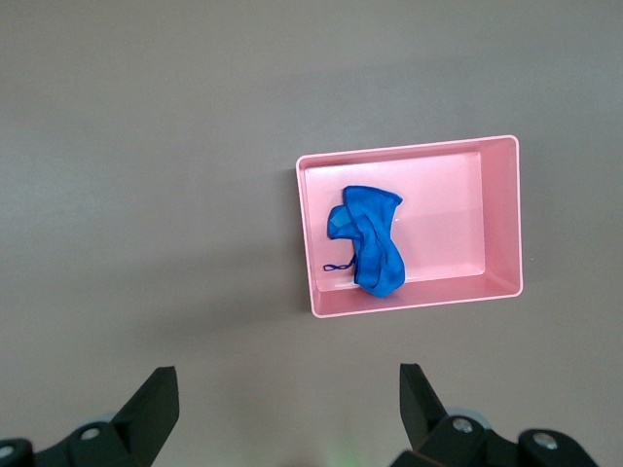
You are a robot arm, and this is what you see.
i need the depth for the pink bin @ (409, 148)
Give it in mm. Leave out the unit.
543
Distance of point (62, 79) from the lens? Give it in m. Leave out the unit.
0.601
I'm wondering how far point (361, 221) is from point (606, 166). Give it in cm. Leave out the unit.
42.9
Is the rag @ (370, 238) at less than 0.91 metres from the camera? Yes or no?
yes
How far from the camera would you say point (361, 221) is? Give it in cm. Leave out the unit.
61.3
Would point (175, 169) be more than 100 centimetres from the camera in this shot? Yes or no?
no
